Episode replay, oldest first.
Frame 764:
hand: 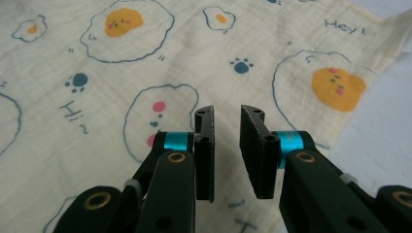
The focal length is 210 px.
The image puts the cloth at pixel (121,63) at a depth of 15.7 centimeters.
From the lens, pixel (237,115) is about 13.3 centimeters away.
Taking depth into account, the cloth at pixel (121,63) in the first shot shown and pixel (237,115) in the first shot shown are 9.5 centimeters apart.
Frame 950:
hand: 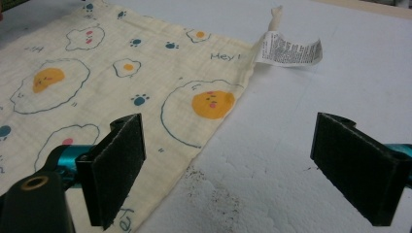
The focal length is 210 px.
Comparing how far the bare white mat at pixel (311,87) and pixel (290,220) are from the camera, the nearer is pixel (290,220).
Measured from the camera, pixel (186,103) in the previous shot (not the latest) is 13.8 centimeters away.
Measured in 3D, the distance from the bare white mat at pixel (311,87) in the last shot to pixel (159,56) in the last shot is 16.0 centimeters.
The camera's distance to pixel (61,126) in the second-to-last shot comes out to 13.2 centimeters.
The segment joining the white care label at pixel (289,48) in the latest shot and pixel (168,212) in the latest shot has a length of 18.5 centimeters.
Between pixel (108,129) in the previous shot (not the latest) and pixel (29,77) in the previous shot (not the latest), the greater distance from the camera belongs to pixel (29,77) in the previous shot (not the latest).
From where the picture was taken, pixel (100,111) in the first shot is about 13.6 centimeters away.
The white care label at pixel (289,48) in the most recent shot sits 21.2 centimeters from the camera.
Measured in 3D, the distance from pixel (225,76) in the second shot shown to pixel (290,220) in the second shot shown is 13.3 centimeters.
